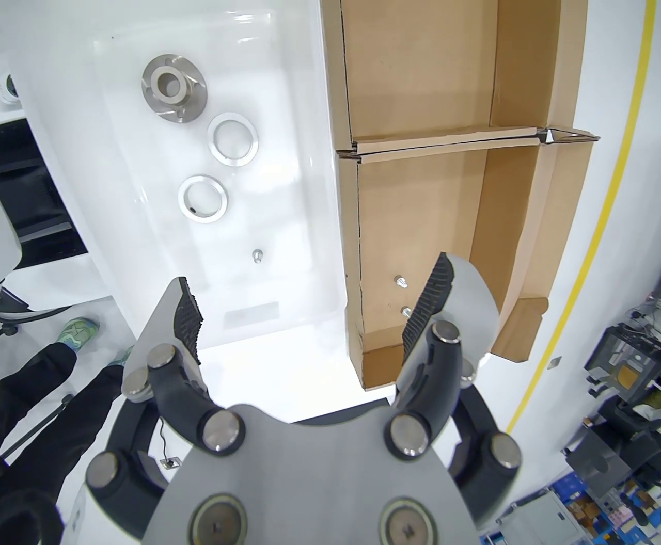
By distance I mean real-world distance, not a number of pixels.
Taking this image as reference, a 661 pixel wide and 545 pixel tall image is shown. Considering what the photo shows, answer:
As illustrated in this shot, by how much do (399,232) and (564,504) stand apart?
21.461 feet

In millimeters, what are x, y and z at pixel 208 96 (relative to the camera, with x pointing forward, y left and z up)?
(233, 104, 160)

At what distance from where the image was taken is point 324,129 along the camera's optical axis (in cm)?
26.7

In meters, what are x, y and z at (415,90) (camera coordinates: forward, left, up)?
(0.264, -0.107, 0.191)

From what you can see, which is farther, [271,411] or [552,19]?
[271,411]

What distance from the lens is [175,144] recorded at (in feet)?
0.801

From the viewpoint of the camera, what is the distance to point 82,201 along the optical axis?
0.730ft

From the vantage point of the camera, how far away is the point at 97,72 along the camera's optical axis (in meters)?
0.206

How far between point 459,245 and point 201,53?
0.386 metres

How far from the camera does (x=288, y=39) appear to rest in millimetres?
227

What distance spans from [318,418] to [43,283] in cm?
69.5

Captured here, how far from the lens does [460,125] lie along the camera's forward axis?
0.289 metres

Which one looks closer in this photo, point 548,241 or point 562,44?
point 562,44

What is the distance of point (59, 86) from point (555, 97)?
1.586 ft

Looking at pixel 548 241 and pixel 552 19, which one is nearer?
pixel 552 19

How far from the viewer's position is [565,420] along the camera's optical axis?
2501 mm

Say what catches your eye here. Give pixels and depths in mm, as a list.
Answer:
- round steel flange (175, 88): 213 mm
- small bolt (256, 255): 306 mm

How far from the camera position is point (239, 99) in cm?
23.9
